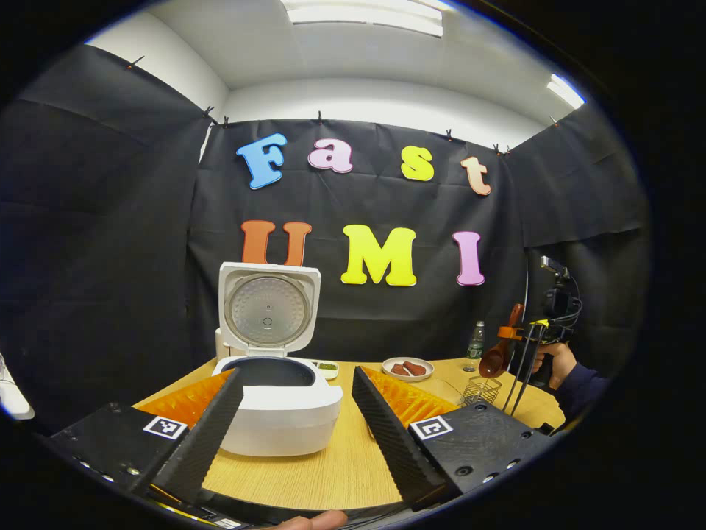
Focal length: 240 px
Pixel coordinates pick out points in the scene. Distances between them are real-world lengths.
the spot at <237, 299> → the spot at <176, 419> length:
43.9 cm.
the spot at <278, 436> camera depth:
23.9 cm.
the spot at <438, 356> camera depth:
103.6 cm.
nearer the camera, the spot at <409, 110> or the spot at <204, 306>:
The spot at <204, 306>.
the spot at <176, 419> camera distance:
5.8 cm.
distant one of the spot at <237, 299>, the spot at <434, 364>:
The spot at <434, 364>.
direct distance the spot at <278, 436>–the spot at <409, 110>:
181.0 cm.
